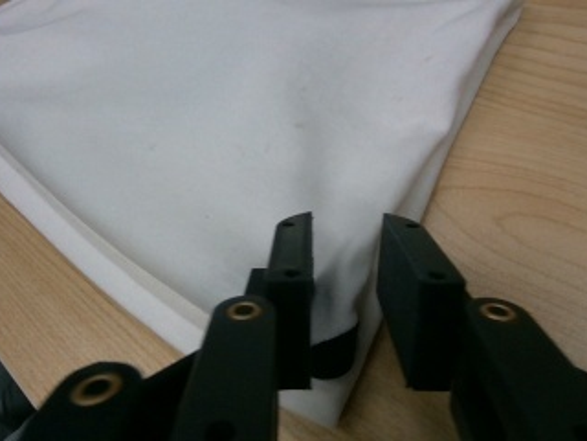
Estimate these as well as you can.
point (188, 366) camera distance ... 68mm
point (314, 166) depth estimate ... 131mm
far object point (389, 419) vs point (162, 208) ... Point (162, 208)
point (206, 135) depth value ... 167mm
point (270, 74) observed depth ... 169mm
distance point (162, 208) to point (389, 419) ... 106mm
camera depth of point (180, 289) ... 121mm
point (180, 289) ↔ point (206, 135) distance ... 73mm
